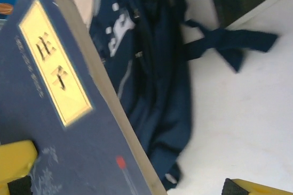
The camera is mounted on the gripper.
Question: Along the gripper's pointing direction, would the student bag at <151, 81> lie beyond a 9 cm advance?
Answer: yes

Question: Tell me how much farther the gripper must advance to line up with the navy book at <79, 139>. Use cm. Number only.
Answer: 5.3

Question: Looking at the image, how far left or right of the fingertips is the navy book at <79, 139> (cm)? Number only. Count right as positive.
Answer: -3.3

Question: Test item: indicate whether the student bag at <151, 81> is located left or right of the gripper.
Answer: right

